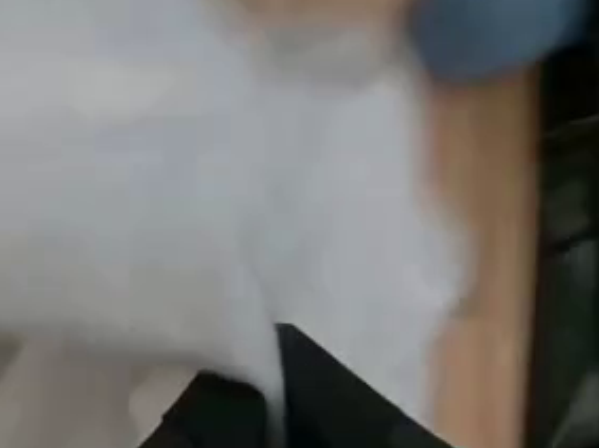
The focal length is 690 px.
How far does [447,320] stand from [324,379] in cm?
27.2

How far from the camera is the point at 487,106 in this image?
1.227 feet

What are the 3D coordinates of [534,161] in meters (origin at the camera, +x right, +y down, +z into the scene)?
(0.120, -0.032, 0.378)

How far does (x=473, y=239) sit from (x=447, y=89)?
7.7 centimetres

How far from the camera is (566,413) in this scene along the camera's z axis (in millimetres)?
371

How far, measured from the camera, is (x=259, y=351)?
0.094m

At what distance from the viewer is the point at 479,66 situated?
34.5 cm

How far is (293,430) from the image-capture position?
3.16 inches

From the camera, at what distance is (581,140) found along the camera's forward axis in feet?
1.169

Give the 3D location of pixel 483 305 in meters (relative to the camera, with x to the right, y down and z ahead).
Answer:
(0.091, 0.041, 0.358)

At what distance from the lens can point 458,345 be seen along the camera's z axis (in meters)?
0.348

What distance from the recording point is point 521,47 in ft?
1.125

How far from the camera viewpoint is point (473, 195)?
0.364 m

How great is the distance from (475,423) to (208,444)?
12.01 inches

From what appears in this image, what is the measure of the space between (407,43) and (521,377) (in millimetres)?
177

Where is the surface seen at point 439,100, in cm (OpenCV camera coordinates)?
(6.9, -6.2, 36.0)

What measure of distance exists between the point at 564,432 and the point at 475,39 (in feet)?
0.666
